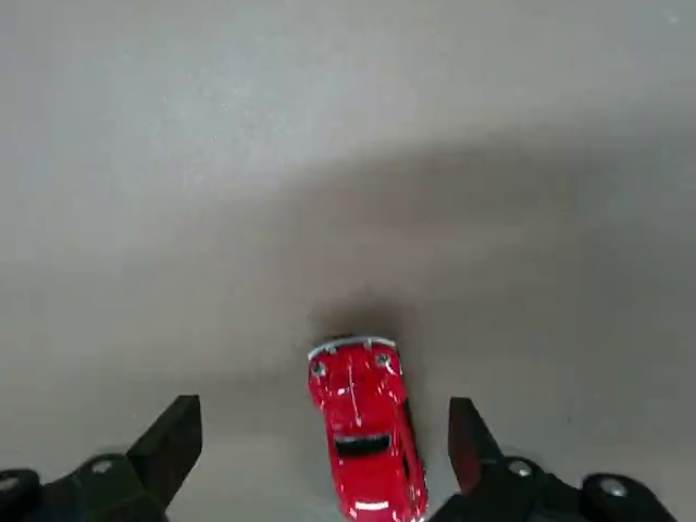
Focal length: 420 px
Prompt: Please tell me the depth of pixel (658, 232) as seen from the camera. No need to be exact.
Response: about 7 in

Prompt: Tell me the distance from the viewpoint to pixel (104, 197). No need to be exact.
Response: about 8 in

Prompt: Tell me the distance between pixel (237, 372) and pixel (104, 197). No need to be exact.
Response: about 4 in

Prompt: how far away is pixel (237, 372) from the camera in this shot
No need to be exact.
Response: about 9 in

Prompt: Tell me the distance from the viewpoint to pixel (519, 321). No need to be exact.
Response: about 8 in

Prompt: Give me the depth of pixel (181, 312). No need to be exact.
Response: about 8 in

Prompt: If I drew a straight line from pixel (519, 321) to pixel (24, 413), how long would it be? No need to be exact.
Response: about 11 in

